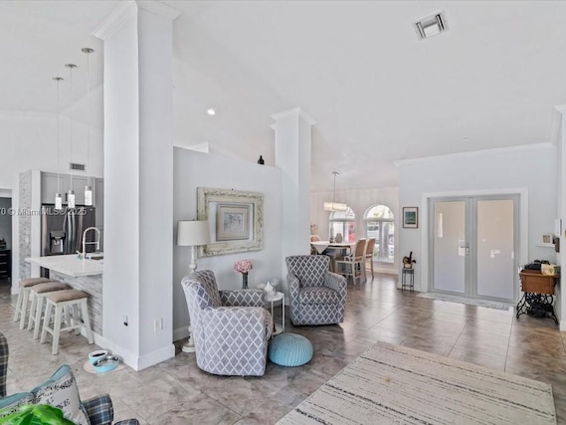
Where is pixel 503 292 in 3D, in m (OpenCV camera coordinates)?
(3.97, 1.43, 5.78)

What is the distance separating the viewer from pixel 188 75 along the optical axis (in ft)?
16.0

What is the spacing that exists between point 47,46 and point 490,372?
6.06 meters

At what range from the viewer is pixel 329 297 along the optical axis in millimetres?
4334

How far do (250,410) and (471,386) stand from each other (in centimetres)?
196

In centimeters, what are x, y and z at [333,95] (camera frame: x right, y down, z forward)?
(76, -177, 480)

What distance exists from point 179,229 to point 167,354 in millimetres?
1326

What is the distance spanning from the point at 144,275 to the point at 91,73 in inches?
131

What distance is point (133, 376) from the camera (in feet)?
9.66

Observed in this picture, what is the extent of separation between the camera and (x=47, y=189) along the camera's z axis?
6180 mm

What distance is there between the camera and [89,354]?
3.36 meters

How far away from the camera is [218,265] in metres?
4.38

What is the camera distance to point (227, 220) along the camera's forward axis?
4.47 metres

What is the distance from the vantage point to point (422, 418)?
2404 millimetres

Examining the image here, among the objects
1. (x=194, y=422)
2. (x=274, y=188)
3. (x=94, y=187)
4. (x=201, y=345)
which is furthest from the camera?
(x=94, y=187)

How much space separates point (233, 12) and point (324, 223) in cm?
748

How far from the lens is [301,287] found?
187 inches

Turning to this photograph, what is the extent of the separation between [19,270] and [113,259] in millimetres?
4593

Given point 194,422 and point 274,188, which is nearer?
point 194,422

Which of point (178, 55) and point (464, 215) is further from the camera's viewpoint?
point (464, 215)

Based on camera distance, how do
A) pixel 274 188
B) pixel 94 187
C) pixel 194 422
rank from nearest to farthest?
pixel 194 422, pixel 274 188, pixel 94 187

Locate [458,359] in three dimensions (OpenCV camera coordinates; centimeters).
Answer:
(186, 156, 340)

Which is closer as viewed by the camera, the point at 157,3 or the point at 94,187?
the point at 157,3
